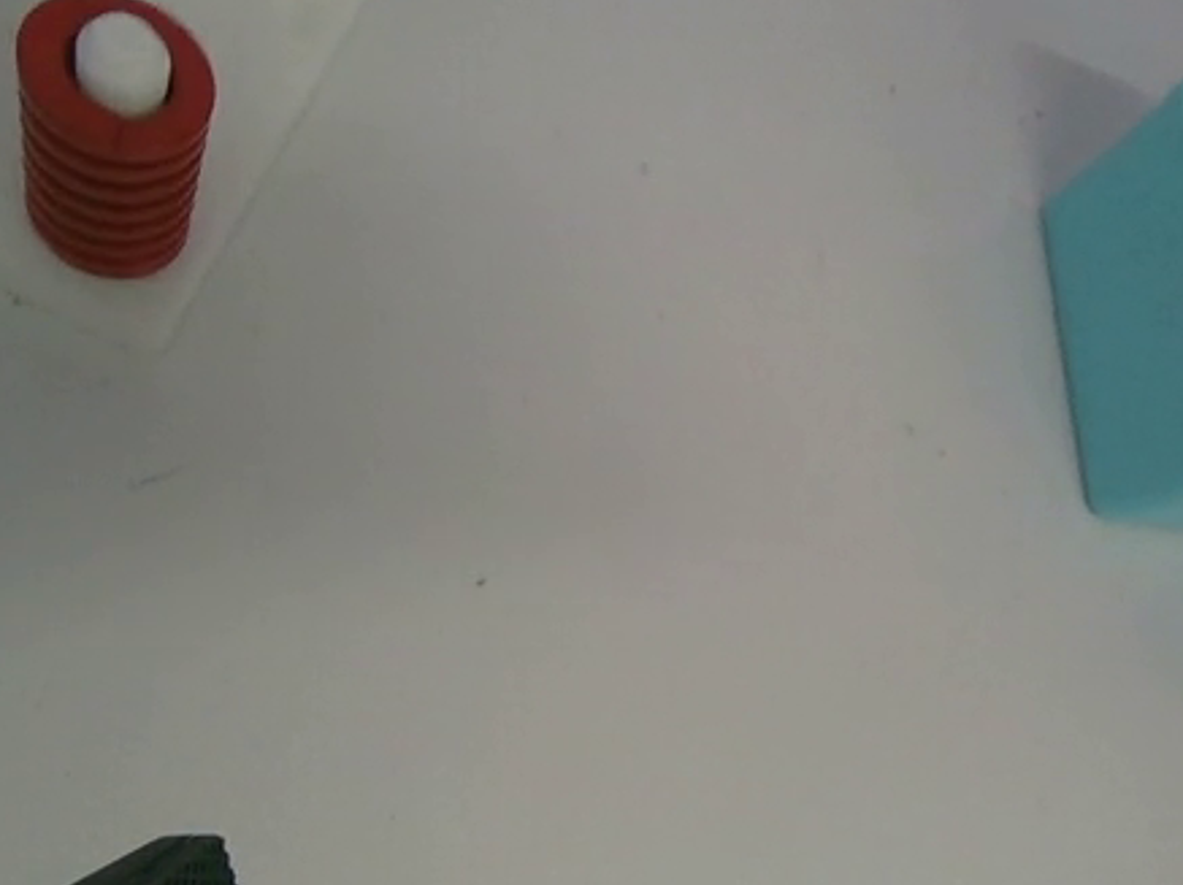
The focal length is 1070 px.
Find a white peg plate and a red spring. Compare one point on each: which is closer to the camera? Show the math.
White peg plate: pixel (261, 31), depth: about 25.3 cm
Red spring: pixel (115, 133), depth: about 17.6 cm
Compare the depths: 17.6 < 25.3
Closer to the camera: red spring
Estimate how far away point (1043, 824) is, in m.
0.333
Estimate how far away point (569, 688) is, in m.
0.262
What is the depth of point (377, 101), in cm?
27.2
